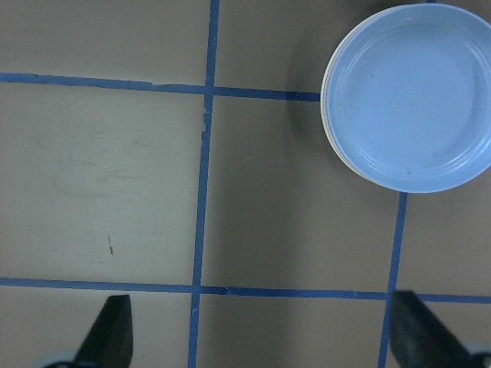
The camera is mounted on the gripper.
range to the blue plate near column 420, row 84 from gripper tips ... 16.0 in.
